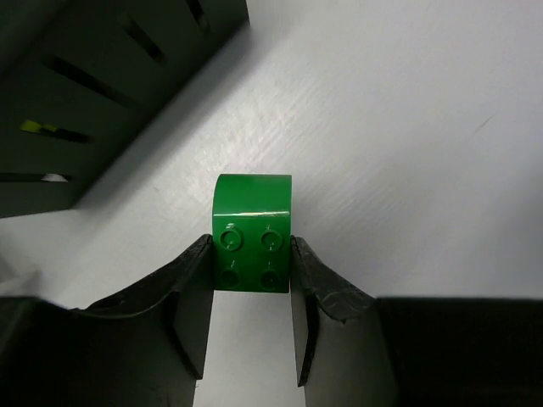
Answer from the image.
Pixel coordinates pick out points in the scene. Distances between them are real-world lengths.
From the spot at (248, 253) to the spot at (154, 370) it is 3 in.
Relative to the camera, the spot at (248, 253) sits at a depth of 5 in.
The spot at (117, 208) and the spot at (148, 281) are 7 in apart.
